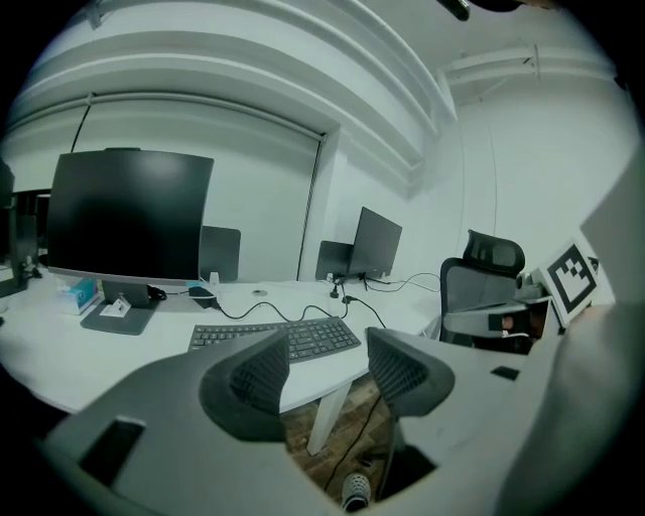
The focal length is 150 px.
Operator: Next: the keyboard at (314, 338) or the spot at pixel (422, 271), which is closer to the camera? Tell me briefly.
Robot: Closer: the keyboard at (314, 338)
Operator: Which sits in front relative to the camera, the spot at pixel (301, 338) or the spot at pixel (427, 176)? Tell me briefly.
Robot: Pretty sure it's the spot at pixel (301, 338).
Operator: nearer the camera? the spot at pixel (396, 232) or the spot at pixel (403, 169)
Tell me briefly.
Robot: The spot at pixel (396, 232) is nearer the lens.
Operator: Relative to the camera, is the spot at pixel (268, 147) farther off than the spot at pixel (310, 184)?
Robot: No.
Operator: Estimate the true distance between the keyboard at (314, 338) and the spot at pixel (268, 147). Tell me briefly.
Robot: The distance is about 1.046 metres.
Operator: Distance from the spot at pixel (427, 176) to the spot at pixel (422, 271)? Tell me briefly.
Robot: Around 0.955 metres, point to point.
